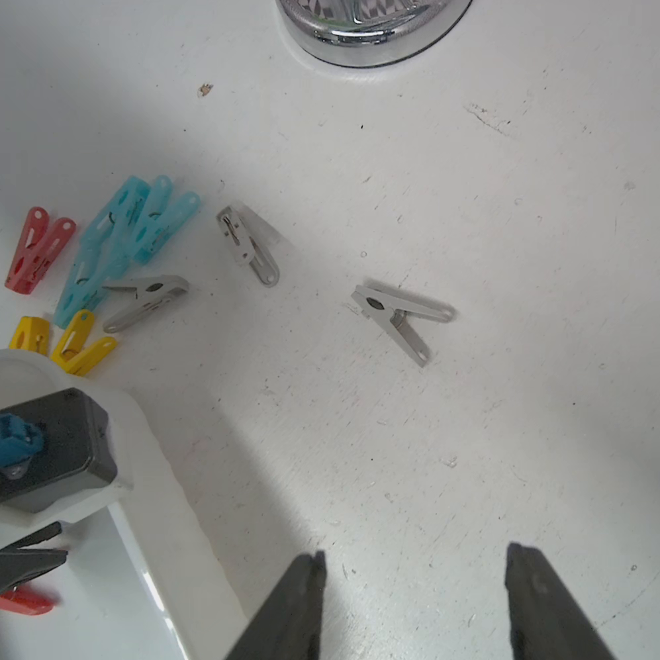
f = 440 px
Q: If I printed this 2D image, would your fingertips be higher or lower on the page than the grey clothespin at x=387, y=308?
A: The fingertips are lower in the 2D image.
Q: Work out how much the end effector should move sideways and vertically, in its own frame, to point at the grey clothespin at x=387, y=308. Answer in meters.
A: Move the gripper 0.001 meters to the right and 0.025 meters down.
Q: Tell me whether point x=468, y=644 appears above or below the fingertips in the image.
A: Point x=468, y=644 appears below the fingertips in the image.
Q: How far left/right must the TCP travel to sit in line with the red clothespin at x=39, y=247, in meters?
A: 0.230 meters to the left, more or less.
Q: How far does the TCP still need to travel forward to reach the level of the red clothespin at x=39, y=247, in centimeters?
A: 21.7 centimeters ahead.
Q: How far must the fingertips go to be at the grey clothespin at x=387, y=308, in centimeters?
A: The gap is 16.5 centimeters.
